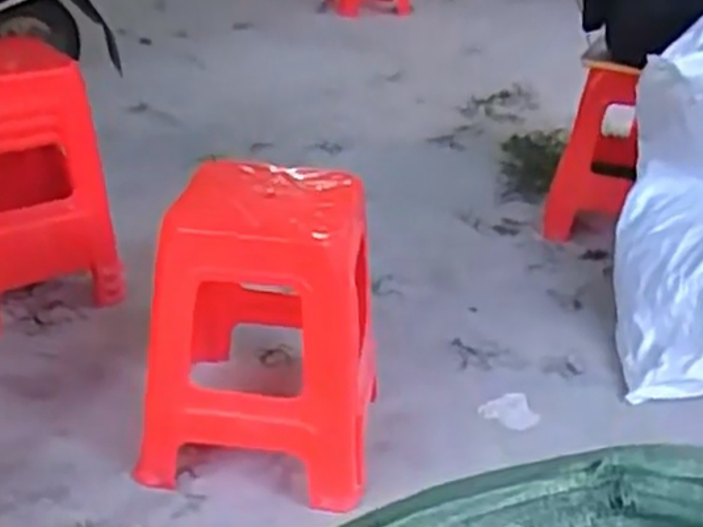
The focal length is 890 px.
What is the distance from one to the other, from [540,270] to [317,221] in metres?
1.235

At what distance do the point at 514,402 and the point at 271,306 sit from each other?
0.560m

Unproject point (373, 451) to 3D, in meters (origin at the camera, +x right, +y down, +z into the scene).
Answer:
(0.045, 0.382, 1.816)

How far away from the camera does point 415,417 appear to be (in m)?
1.881

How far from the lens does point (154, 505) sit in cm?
155.5

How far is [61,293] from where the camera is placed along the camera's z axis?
6.934ft

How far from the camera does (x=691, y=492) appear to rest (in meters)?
0.616

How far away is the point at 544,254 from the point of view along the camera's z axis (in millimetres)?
2534

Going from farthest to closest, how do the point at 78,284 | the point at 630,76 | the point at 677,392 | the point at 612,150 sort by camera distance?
the point at 612,150 → the point at 630,76 → the point at 78,284 → the point at 677,392

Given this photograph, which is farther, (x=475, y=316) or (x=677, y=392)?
(x=475, y=316)

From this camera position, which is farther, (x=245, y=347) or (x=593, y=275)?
(x=593, y=275)

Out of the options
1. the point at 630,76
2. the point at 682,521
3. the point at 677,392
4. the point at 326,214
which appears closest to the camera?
the point at 682,521

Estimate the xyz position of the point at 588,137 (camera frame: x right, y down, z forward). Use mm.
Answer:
(703, -375, 2680)

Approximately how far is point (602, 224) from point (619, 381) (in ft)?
2.285

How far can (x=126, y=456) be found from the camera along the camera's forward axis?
162.0 cm

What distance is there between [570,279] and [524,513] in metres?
1.867

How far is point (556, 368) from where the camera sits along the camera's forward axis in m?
2.018

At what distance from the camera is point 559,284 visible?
240.1 centimetres

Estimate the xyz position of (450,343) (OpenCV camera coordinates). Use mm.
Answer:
(230, 188, 2097)

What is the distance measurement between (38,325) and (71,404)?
349 millimetres

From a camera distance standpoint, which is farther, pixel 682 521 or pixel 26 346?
pixel 26 346

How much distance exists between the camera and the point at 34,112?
6.147ft

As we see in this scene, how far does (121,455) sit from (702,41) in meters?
1.526
